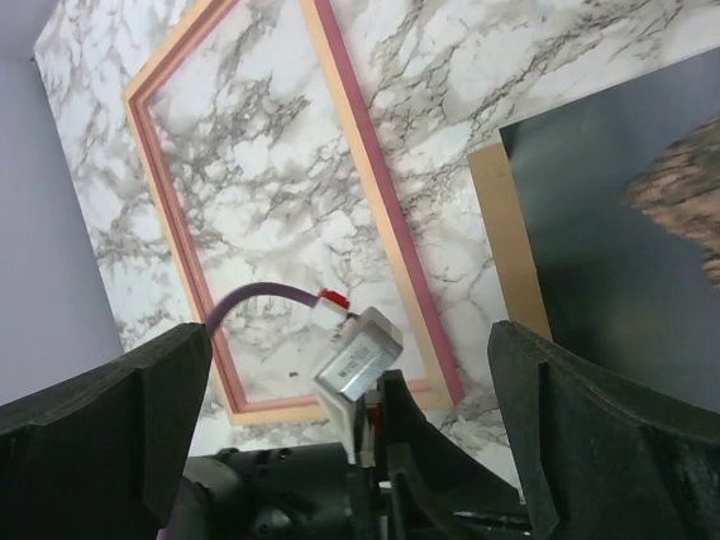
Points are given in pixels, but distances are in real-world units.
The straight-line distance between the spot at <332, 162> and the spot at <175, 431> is 35.5 cm.
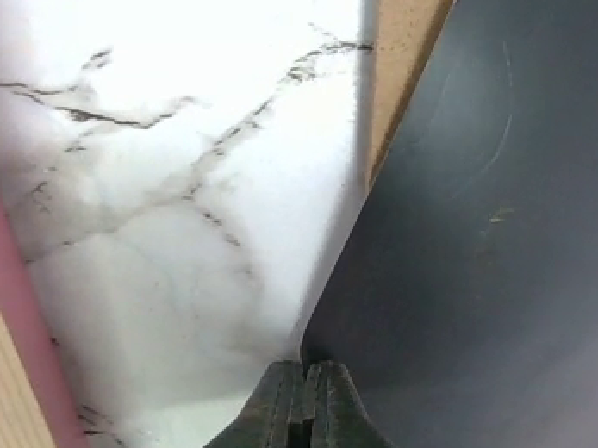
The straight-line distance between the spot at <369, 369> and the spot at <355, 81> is 6.5 cm.
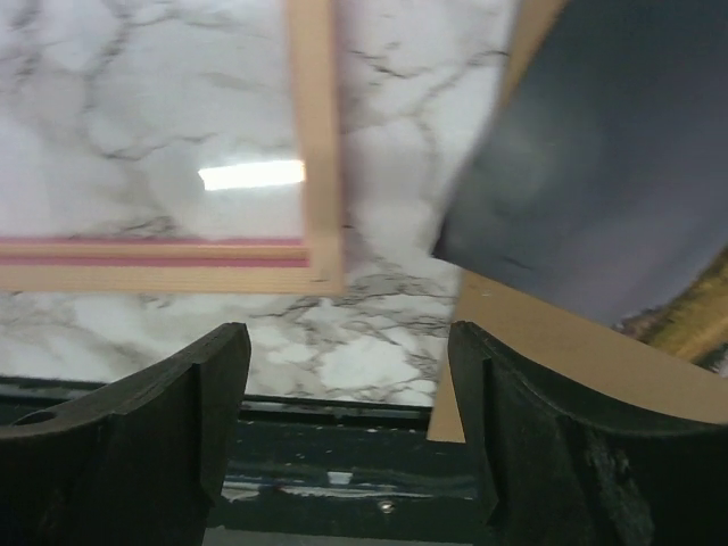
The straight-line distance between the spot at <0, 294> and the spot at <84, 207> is 8.6 cm.
